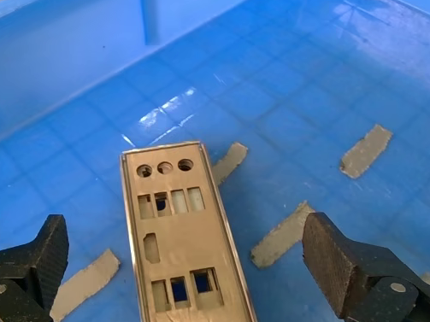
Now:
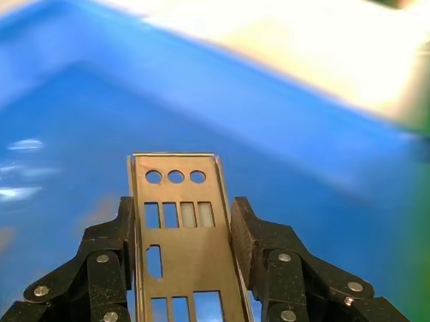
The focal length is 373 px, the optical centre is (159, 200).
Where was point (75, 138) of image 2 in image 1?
[326, 58]
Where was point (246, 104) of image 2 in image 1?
out of view
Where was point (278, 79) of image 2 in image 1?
out of view
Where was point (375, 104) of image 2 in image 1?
out of view
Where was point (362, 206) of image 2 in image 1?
out of view
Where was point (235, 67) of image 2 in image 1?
out of view
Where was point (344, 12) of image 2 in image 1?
out of view
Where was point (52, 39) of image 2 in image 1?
out of view
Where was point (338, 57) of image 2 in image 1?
out of view
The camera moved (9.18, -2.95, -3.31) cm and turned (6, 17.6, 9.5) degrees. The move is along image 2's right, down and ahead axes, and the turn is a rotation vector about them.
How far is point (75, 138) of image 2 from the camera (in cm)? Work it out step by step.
Same point in image 1: (326, 58)
Lens distortion: small
Corrected for the turn = (326, 58) rotated by (-6, -17.6, -9.5) degrees = (179, 96)
Shift in x = 179 - 75 = 104 px
Pixels from centre = 179 - 159 = 20 px
Depth = (focal length · move right - pixels from centre · move ahead) / shift = (373 · 9.18 - 20 · (-3.31)) / 104 = (3424.14 - (-66.2)) / 104 = 3490.34 / 104 = 33.6 cm
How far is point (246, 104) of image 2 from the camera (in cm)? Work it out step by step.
Same point in image 1: out of view, so can't triangulate
Depth ≈ 32.1 cm
